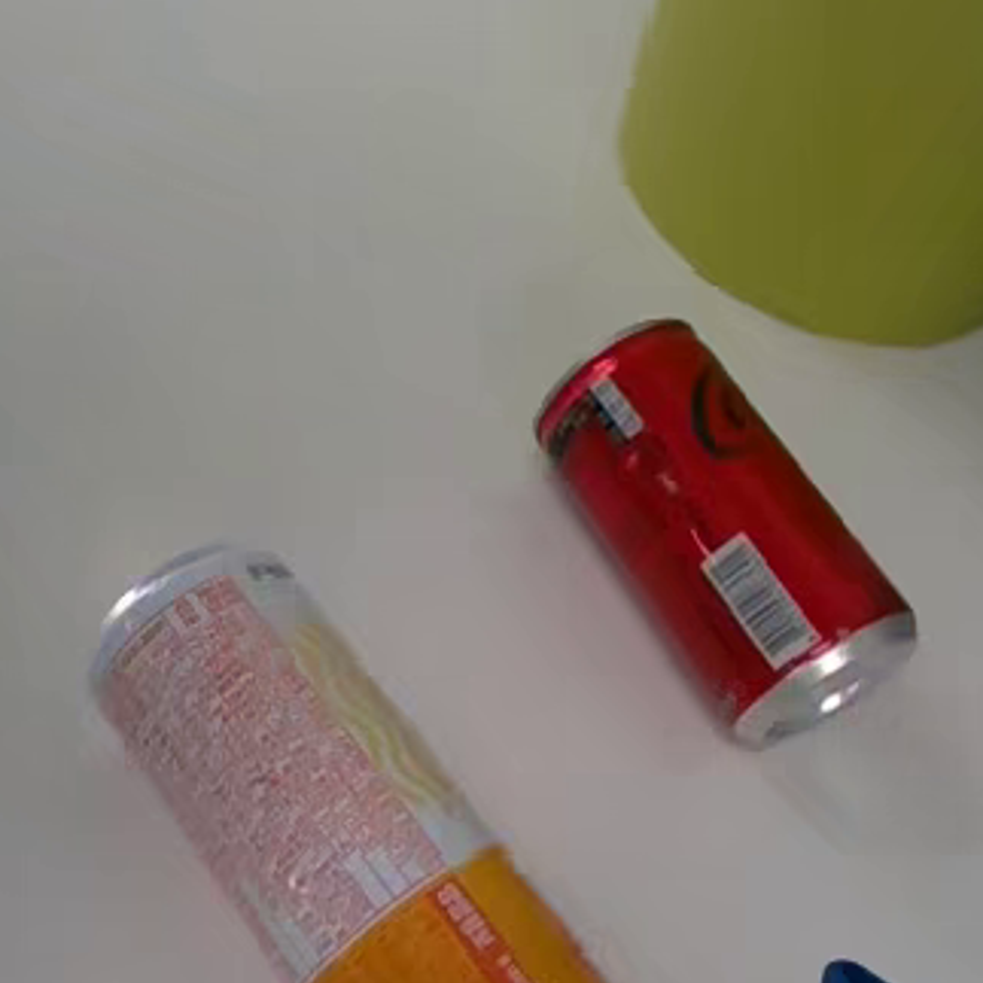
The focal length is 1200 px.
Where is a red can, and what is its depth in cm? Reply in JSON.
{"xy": [771, 604], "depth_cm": 27.9}
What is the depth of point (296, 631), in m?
0.25
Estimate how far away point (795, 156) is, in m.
0.35
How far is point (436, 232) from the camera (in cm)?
39.0
